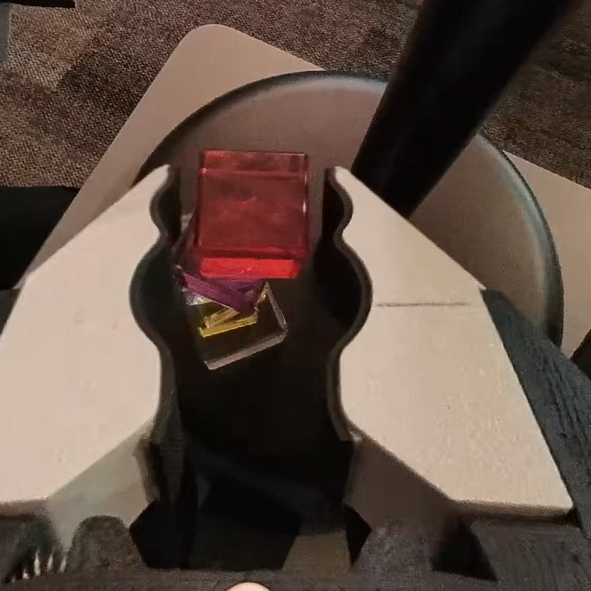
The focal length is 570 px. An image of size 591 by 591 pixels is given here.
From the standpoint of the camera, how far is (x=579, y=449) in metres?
0.075

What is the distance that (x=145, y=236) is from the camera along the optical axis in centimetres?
10.5

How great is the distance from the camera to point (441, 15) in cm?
11.5

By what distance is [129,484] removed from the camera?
7.2cm

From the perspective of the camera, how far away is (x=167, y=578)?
5.7 centimetres

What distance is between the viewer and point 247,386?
0.277 metres

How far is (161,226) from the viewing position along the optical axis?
0.361 feet

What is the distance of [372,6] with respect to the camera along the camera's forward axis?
46.48 inches

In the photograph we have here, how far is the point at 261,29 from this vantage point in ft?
3.742
